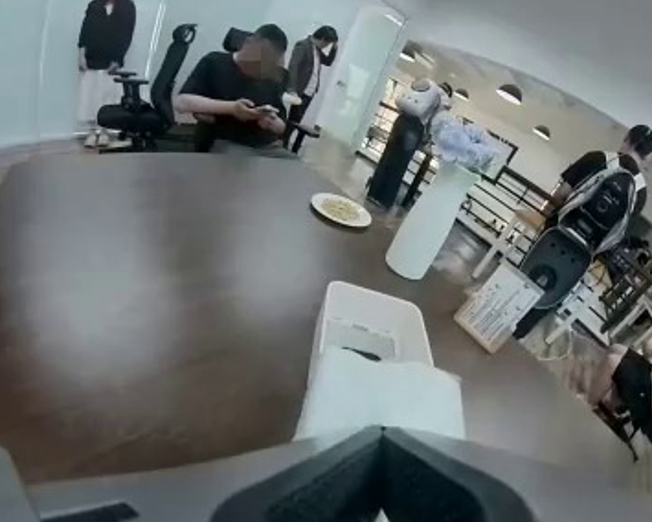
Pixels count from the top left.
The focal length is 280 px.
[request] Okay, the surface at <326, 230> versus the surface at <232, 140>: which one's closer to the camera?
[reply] surface at <326, 230>
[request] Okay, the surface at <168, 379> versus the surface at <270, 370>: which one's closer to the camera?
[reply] surface at <168, 379>
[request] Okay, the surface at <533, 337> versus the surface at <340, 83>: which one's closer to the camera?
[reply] surface at <533, 337>
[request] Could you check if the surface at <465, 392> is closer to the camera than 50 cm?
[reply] Yep.
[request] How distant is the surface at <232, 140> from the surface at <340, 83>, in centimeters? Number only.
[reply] 334.6
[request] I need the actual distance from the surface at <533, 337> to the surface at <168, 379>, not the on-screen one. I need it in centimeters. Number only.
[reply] 262.0
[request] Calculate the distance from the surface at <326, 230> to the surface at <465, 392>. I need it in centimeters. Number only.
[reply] 42.1
